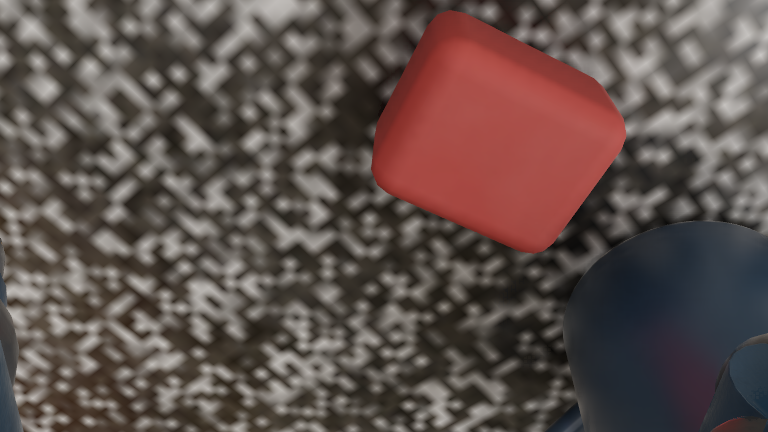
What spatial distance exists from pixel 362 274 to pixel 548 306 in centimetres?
7.1

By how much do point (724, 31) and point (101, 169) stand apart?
0.672 ft

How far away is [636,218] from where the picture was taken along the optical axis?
0.812 feet

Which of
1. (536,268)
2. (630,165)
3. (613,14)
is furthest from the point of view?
(536,268)

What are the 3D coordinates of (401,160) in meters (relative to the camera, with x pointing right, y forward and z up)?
(0.005, 0.195, 0.015)

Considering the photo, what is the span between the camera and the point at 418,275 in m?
0.263

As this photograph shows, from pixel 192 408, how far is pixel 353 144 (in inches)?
5.62

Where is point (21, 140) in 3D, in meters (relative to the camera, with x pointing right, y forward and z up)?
(-0.122, 0.240, 0.025)

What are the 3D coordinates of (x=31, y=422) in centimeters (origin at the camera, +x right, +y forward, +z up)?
(-15.3, 31.0, -9.0)

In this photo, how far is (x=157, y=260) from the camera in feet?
0.865

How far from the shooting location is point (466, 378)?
0.288 meters

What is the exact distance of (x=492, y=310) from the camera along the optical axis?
27.0cm

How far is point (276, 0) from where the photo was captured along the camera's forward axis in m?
0.213

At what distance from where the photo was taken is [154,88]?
22.9 cm

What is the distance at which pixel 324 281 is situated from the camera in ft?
0.873

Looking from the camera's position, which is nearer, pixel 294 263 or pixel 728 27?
pixel 728 27

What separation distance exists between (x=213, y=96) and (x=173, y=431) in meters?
0.159

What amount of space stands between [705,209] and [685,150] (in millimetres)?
25

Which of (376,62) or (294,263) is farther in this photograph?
(294,263)

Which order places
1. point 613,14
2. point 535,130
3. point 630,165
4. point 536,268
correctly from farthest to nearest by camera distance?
point 536,268 → point 630,165 → point 613,14 → point 535,130

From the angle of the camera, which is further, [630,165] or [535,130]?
[630,165]

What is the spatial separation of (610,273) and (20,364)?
235 millimetres

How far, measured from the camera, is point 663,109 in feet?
0.744
